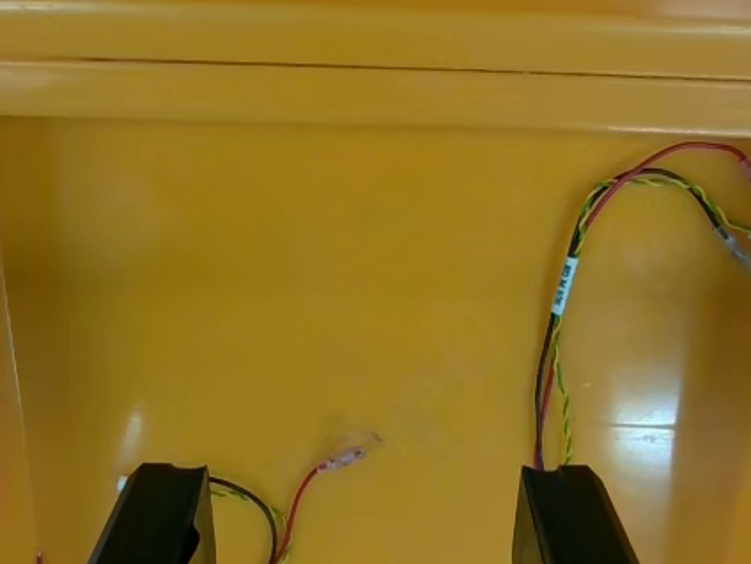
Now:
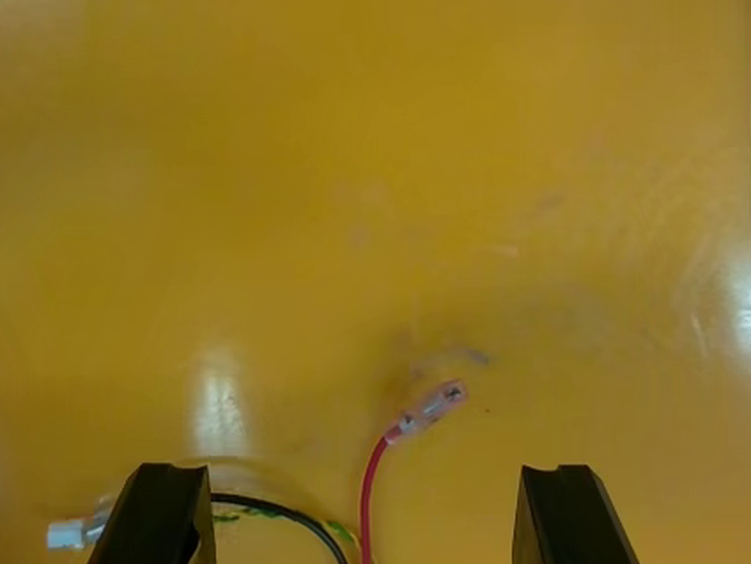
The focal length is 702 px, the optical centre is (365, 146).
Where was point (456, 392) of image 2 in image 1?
[359, 453]
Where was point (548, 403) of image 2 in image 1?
[404, 469]
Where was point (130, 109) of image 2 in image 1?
[240, 281]
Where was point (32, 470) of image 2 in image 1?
[122, 444]
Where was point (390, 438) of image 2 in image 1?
[319, 469]
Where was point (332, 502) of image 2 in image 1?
[278, 497]
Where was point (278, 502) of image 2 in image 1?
[250, 491]
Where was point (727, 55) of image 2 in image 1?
[523, 325]
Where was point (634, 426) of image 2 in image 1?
[446, 492]
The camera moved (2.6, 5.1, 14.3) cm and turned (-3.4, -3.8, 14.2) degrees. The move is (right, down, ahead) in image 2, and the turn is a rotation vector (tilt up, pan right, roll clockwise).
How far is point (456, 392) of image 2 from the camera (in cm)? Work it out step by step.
In image 1: (359, 453)
Lens distortion: small
Corrected for the turn = (359, 453) rotated by (3.4, 3.8, -14.2) degrees = (474, 393)
Disparity in x = 474 - 456 = 18 px
Pixels from centre = 474 - 365 = 109 px
Depth = (focal length · move right - pixels from centre · move ahead) / disparity = (702 · 2.6 - 109 · 14.3) / 18 = (1825.2 - 1558.7) / 18 = 266.5 / 18 = 14.8 cm
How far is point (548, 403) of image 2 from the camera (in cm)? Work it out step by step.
In image 1: (404, 469)
Lens distortion: small
Corrected for the turn = (404, 469) rotated by (3.4, 3.8, -14.2) degrees = (521, 398)
Disparity in x = 521 - 548 = -27 px
Pixels from centre = 521 - 365 = 156 px
Depth = (focal length · move right - pixels from centre · move ahead) / disparity = (702 · 2.6 - 156 · 14.3) / (-27) = (1825.2 - 2230.8) / (-27) = -405.6 / (-27) = 15.0 cm
